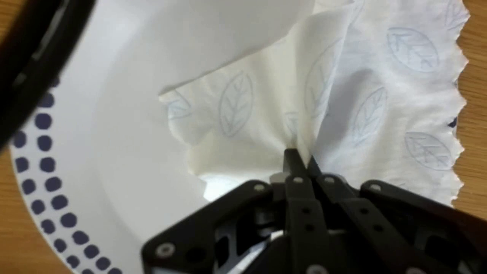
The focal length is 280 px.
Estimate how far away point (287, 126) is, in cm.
16.2
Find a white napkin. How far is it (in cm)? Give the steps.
Location: (344, 94)
Opposite edges: (160, 97), (464, 102)
Size in the image = sqrt((464 - 160)**2 + (102 - 97)**2) = 304 px
Real size ~ 19.5 cm
Distance from the camera = focal length * real size / size in the image = 280 * 19.5 / 304 = 18.0 cm
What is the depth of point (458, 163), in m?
0.209
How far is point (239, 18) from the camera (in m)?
0.158
